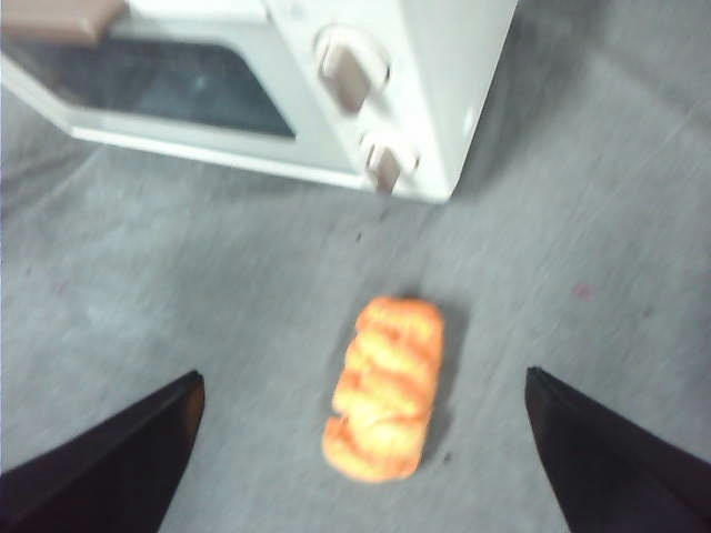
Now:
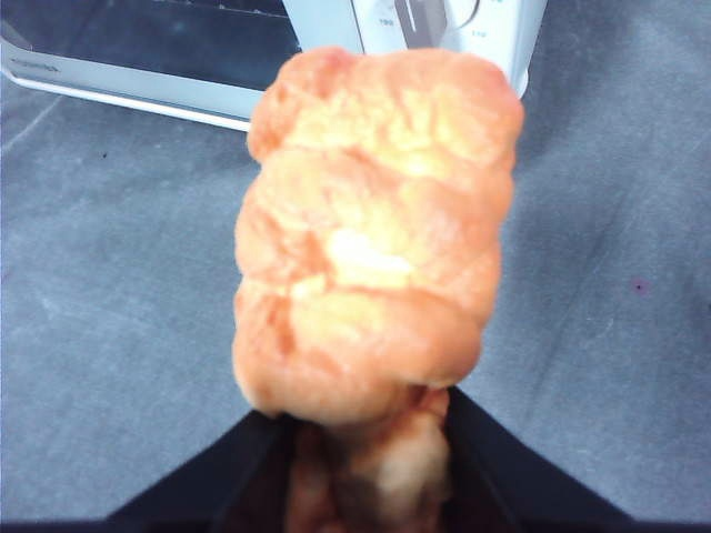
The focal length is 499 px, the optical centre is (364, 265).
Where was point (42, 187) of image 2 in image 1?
[91, 216]
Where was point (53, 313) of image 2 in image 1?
[95, 320]
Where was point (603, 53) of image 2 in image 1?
[561, 88]
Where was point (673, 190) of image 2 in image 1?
[616, 207]
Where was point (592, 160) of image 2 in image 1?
[545, 182]
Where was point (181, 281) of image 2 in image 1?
[197, 292]
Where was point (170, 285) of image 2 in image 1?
[188, 296]
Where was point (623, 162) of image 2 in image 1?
[573, 183]
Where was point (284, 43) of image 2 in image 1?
hidden
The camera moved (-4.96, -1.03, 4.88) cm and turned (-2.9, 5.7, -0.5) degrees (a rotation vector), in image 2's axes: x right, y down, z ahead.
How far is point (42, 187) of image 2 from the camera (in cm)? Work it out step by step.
Match in image 1: (91, 216)
Lens distortion: small
Corrected for the turn = (91, 216) rotated by (2.9, -5.7, 0.5) degrees = (21, 184)
Disparity in x = 21 − 42 = -21 px
Pixels from centre = 21 − 364 = -343 px
Depth = (focal length × move right − pixels from centre × move ahead) / disparity = (499 × (-4.96) − (-343) × 4.88) / (-21) = (-2475.04 − (-1673.84)) / (-21) = -801.2 / (-21) = 38.2 cm
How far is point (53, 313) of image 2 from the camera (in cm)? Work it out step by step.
Match in image 1: (95, 320)
Lens distortion: small
Corrected for the turn = (95, 320) rotated by (2.9, -5.7, 0.5) degrees = (28, 294)
Disparity in x = 28 − 53 = -25 px
Pixels from centre = 28 − 364 = -336 px
Depth = (focal length × move right − pixels from centre × move ahead) / disparity = (499 × (-4.96) − (-336) × 4.88) / (-25) = (-2475.04 − (-1639.68)) / (-25) = -835.36 / (-25) = 33.4 cm
